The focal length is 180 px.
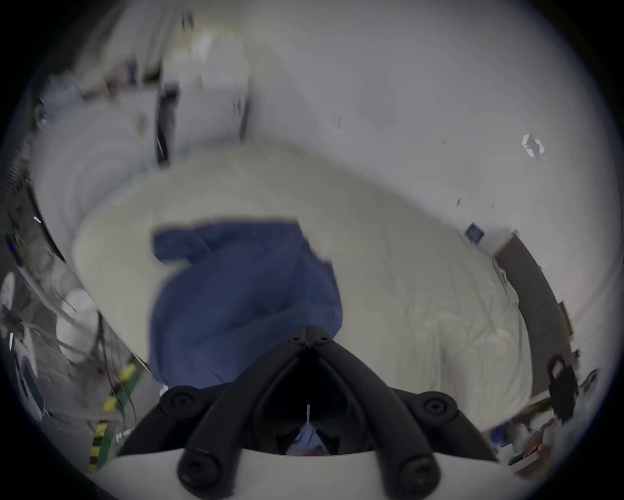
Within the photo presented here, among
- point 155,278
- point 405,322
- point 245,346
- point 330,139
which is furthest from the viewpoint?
point 330,139

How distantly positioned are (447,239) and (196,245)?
1094 millimetres

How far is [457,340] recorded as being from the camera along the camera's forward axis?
15.83 inches

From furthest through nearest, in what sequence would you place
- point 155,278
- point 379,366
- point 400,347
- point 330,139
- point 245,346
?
point 330,139 > point 400,347 > point 379,366 > point 155,278 > point 245,346

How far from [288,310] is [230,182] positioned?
16.48 inches

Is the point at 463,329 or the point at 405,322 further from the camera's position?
the point at 463,329

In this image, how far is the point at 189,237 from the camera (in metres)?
0.302

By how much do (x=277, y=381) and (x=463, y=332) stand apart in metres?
0.665

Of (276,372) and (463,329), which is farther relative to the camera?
(463,329)

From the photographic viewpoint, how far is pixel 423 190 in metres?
1.043

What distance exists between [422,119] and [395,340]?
1156mm

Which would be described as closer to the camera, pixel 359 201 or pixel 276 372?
pixel 276 372

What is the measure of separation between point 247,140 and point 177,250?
0.734 m

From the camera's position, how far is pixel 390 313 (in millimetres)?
383

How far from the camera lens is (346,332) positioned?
0.319 meters

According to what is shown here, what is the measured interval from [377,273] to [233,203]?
414 mm

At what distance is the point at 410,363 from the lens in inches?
12.33

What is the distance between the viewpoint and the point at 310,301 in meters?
0.323

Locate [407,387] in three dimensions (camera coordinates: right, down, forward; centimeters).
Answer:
(19.4, 27.9, 27.6)

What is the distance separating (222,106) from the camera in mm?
731

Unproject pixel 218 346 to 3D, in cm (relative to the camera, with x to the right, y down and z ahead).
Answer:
(-12.8, 13.1, 21.0)

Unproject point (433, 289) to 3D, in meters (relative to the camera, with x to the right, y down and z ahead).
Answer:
(0.388, 0.124, 0.500)

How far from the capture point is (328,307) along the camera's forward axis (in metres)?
0.329
